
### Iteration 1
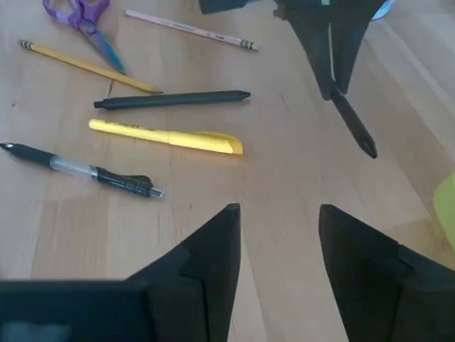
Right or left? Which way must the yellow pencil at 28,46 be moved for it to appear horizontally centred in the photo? right
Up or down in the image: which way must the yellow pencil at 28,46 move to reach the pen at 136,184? down

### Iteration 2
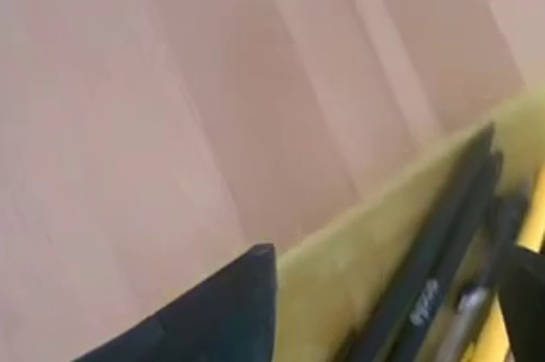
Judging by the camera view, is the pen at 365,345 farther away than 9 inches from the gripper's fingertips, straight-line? no
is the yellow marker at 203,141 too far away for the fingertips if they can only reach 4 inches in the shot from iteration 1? yes
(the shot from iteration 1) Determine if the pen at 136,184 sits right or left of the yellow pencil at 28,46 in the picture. right
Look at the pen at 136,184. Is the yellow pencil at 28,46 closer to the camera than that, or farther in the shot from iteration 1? farther
